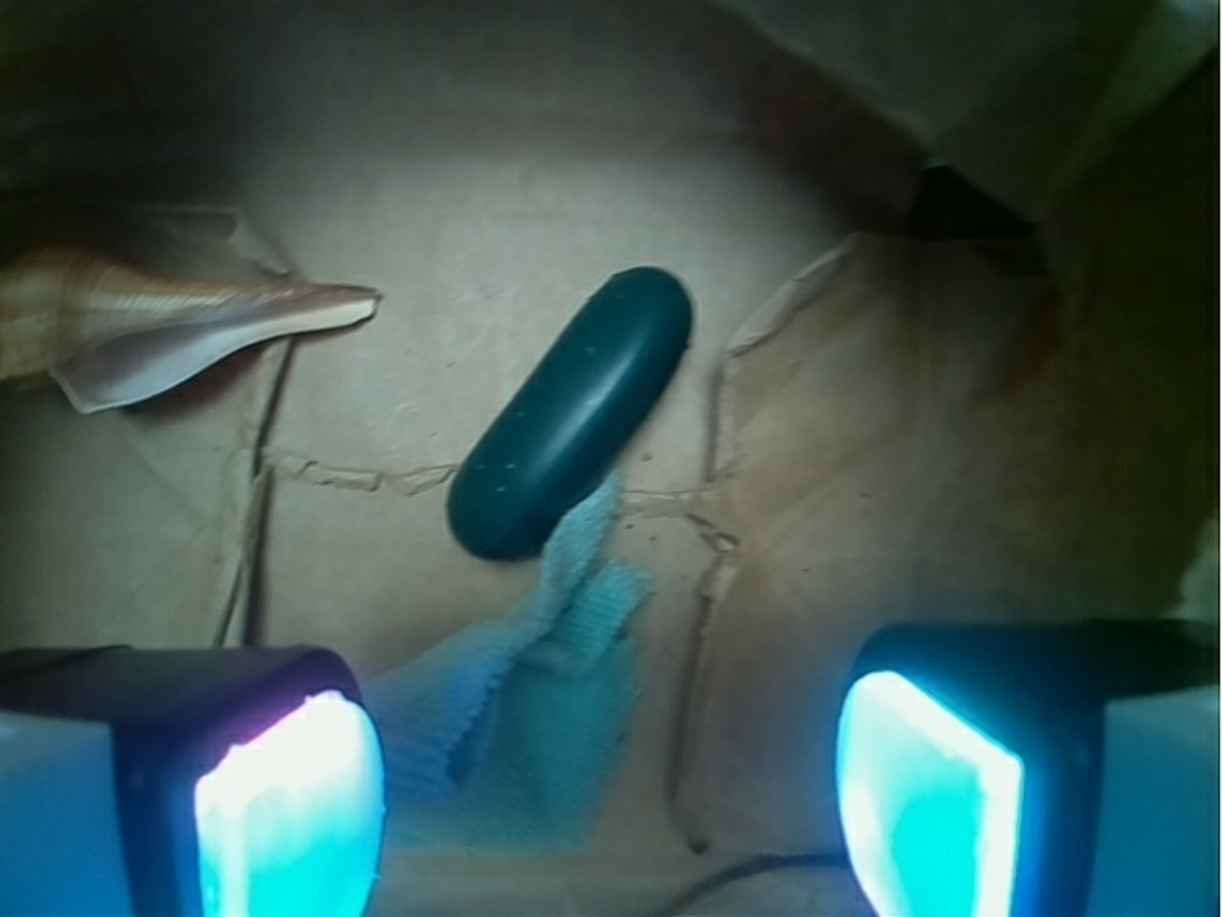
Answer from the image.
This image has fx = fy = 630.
Q1. If I'm facing the camera, should I look to my right or left of the seashell to find the dark teal capsule located at (573,407)?
A1. Left.

Q2. If the seashell is dragged toward the dark teal capsule located at (573,407), which side of the seashell trails, left or right?
A2. Left.

